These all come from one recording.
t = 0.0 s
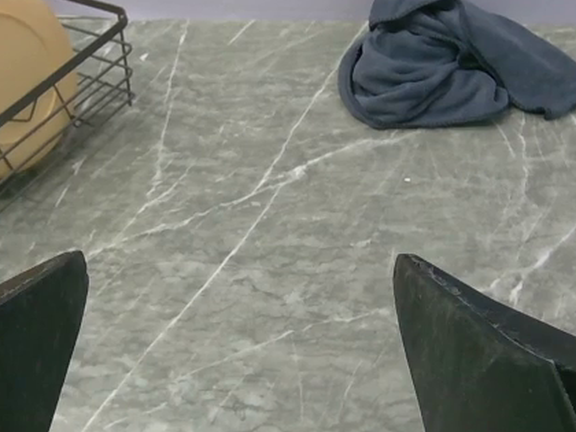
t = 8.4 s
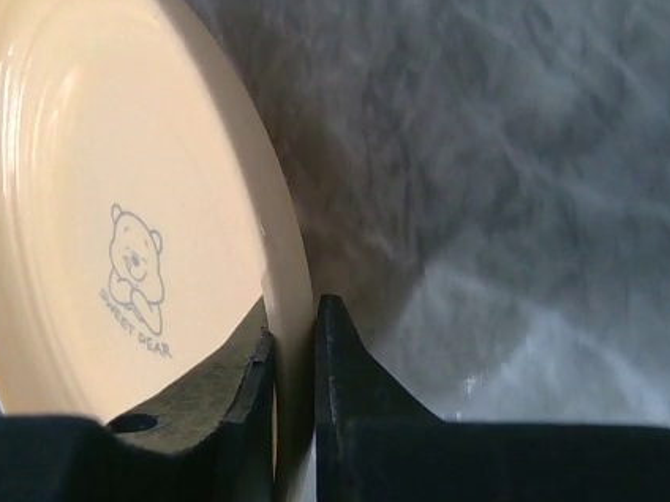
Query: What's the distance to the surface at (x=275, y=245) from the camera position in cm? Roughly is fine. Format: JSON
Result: {"estimate_cm": 12}
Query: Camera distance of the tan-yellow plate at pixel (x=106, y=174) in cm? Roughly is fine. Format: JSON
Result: {"estimate_cm": 20}
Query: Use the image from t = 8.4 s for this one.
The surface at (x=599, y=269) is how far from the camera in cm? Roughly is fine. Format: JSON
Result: {"estimate_cm": 13}
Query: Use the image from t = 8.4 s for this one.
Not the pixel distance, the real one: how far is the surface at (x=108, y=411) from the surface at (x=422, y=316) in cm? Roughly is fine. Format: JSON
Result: {"estimate_cm": 13}
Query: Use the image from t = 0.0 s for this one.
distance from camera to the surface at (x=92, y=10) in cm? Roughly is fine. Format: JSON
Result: {"estimate_cm": 76}
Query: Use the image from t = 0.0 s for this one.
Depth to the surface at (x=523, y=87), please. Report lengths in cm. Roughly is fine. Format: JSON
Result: {"estimate_cm": 54}
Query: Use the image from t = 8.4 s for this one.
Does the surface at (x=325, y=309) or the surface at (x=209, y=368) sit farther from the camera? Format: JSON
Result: {"estimate": "surface at (x=325, y=309)"}
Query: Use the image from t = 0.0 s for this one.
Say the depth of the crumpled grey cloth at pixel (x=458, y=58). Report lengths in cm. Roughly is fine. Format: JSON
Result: {"estimate_cm": 55}
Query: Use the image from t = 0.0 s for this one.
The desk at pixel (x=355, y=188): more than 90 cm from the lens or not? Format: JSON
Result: {"estimate": false}
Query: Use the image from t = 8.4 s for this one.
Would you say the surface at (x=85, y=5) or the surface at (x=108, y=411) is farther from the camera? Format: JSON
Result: {"estimate": "surface at (x=108, y=411)"}
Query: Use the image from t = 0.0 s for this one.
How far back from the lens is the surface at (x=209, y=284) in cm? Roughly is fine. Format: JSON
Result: {"estimate_cm": 45}
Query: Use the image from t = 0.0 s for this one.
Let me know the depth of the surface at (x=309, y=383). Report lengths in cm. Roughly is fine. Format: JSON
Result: {"estimate_cm": 39}
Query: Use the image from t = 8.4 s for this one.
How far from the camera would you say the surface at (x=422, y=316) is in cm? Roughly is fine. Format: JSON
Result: {"estimate_cm": 17}
